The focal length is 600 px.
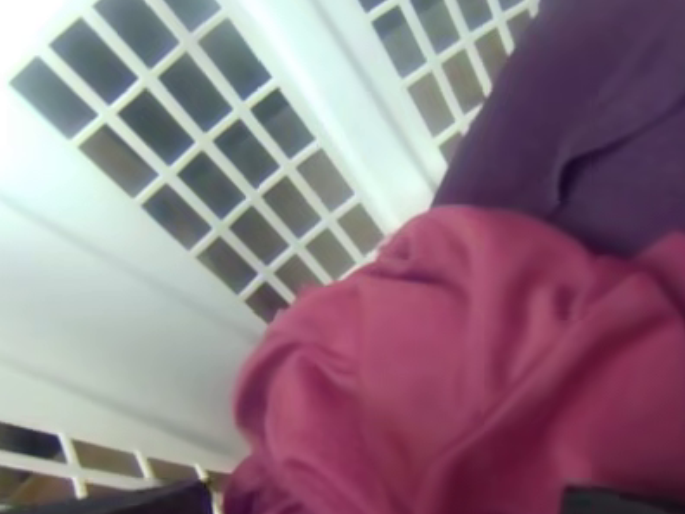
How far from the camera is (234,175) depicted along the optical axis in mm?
278

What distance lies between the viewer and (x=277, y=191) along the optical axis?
0.298 metres

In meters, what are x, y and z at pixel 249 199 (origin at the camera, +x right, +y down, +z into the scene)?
(-0.045, -0.029, 0.291)

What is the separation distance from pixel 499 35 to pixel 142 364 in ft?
0.832

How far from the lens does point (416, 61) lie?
29.0cm

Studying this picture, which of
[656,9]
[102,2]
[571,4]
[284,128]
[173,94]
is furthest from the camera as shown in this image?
[284,128]

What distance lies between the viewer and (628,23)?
0.154m

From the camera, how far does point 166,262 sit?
27.8 centimetres

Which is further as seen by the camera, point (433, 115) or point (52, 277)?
point (433, 115)

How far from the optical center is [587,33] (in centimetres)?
16.4

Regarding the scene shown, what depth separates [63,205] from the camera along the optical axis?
234 mm

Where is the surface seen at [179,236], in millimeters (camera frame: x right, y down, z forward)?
(-77, -11, 277)

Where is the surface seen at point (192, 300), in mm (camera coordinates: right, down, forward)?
(-75, 20, 294)

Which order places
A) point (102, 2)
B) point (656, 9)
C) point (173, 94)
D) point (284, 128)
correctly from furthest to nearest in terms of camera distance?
point (284, 128) > point (173, 94) > point (102, 2) > point (656, 9)

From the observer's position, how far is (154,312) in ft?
0.925

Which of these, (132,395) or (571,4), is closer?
(571,4)

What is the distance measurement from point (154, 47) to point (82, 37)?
0.031 m

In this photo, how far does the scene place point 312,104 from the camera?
0.275 meters

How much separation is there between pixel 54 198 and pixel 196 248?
0.078 m

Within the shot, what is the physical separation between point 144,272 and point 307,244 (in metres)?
0.093

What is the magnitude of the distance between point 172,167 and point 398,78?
0.117 m

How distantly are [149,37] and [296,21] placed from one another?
2.47 inches

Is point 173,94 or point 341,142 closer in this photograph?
point 173,94
